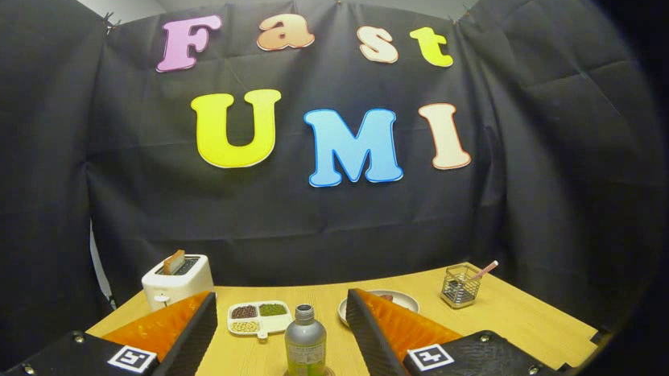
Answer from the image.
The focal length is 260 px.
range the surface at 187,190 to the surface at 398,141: 29.8 in
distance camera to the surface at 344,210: 34.1 in
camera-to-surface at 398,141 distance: 36.6 in
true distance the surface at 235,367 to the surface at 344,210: 24.6 in
